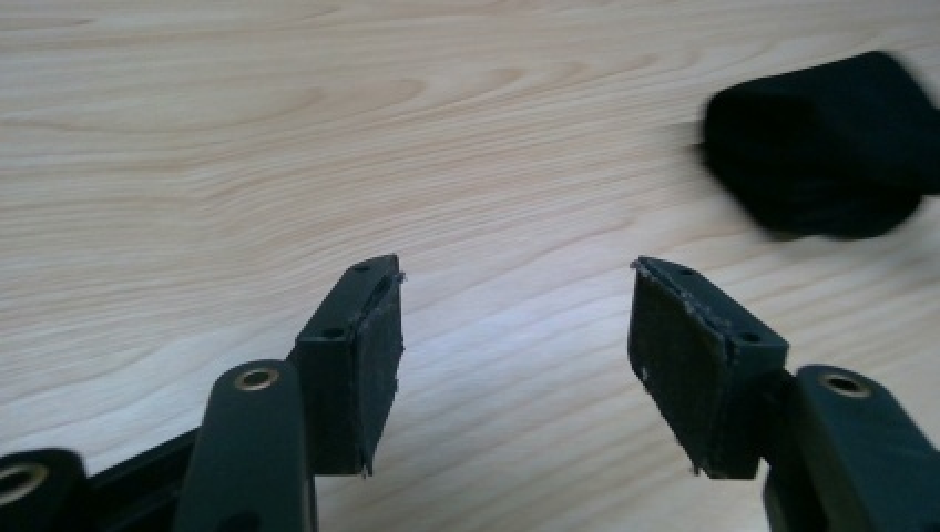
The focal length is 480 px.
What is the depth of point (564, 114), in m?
0.212
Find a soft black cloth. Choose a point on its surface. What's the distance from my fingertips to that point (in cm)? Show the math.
Where the fingertips would meet: pixel (511, 298), depth ≈ 11.4 cm
Soft black cloth: pixel (823, 131), depth ≈ 16.8 cm
Forward = object depth − fingertip depth = 16.8 − 11.4 = 5.4 cm
Right of the fingertips ≈ 11.4 cm
Down from the fingertips ≈ -5.5 cm
Straight-line distance = √(forward² + right² + down²) = √(5.4² + 11.4² + (-5.5)²) = 13.8 cm
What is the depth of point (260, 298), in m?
0.135
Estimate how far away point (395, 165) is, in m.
0.174
